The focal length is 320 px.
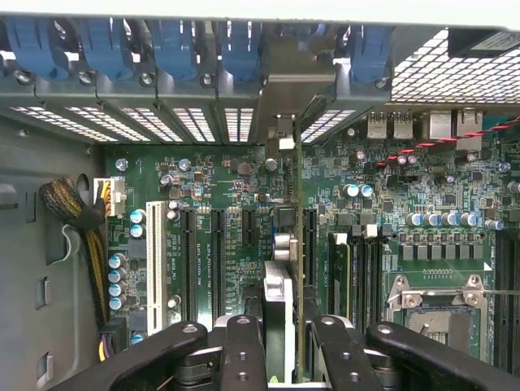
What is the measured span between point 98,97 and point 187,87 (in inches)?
1.20

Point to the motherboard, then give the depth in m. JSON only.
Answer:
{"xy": [220, 188], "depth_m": 0.218}

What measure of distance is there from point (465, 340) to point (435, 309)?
0.110ft

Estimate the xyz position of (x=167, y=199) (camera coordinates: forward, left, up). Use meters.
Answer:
(0.216, 0.062, 0.000)

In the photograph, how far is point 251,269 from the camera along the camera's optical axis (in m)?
0.221

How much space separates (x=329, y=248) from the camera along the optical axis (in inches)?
8.74

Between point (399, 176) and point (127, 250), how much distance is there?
0.189 meters

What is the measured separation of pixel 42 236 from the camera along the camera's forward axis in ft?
0.509

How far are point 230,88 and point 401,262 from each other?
182 mm

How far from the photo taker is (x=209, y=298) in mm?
219

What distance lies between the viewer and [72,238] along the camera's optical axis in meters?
0.171

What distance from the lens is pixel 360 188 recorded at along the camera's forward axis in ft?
0.723

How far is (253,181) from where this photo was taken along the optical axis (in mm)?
220

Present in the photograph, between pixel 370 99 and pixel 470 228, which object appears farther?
pixel 470 228

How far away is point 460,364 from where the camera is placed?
8.4cm

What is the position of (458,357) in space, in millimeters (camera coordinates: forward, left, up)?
(88, -56, -44)

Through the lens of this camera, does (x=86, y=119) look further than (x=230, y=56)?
Yes

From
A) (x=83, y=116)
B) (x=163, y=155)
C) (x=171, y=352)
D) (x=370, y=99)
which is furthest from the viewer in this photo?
(x=163, y=155)

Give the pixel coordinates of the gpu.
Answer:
[299,244]
